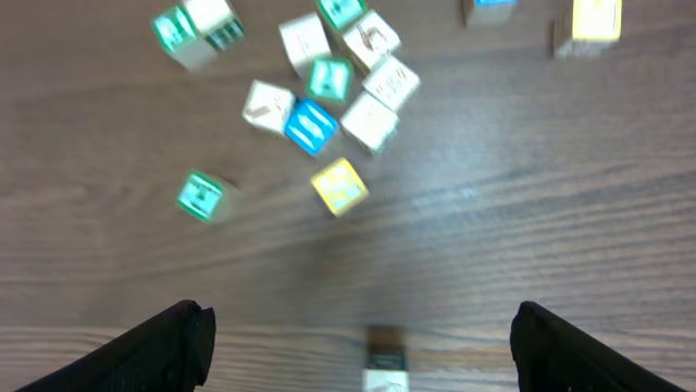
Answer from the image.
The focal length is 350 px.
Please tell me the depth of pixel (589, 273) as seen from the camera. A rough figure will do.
10 inches
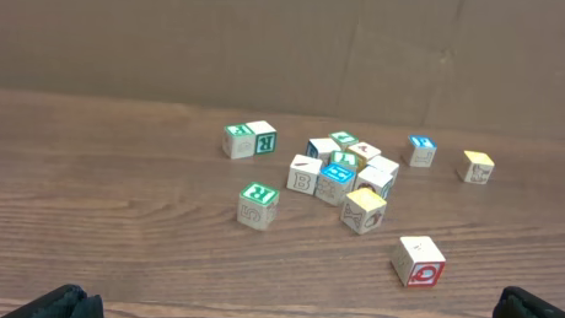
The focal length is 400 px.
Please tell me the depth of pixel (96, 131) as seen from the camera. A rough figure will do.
20 inches
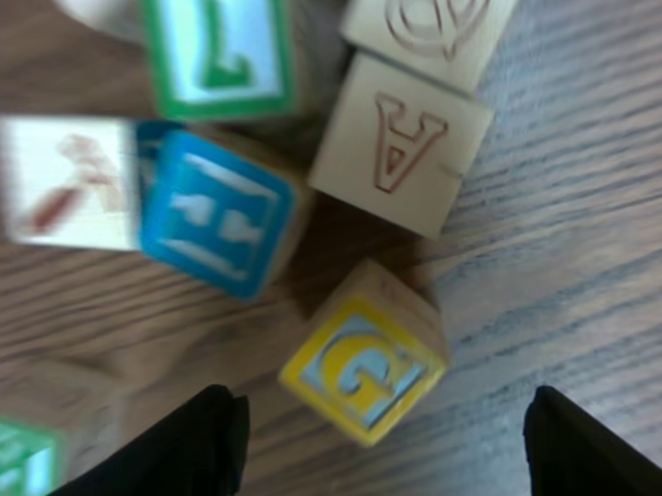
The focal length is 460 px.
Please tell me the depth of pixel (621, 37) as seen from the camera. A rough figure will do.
4 inches
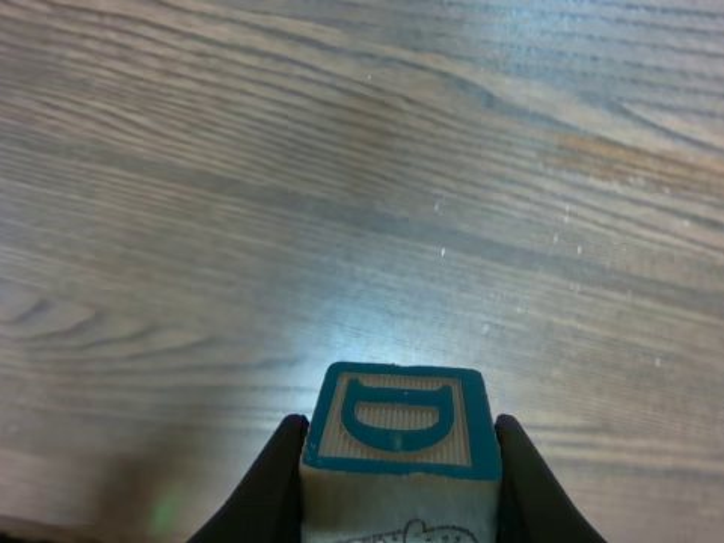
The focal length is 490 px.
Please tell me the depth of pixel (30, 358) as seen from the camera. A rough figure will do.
12 inches
